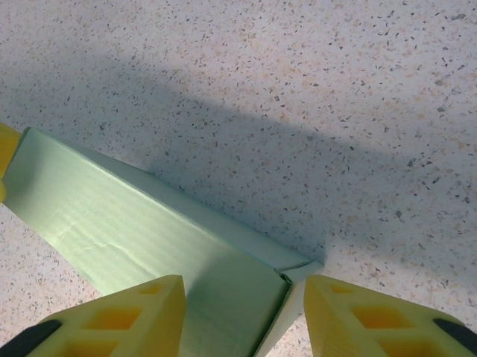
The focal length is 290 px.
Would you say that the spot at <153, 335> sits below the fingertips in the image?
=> yes
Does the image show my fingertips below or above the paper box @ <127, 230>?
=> below
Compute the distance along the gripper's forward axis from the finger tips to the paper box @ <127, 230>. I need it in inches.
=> 1.0
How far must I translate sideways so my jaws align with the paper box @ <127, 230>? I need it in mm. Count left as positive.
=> 45
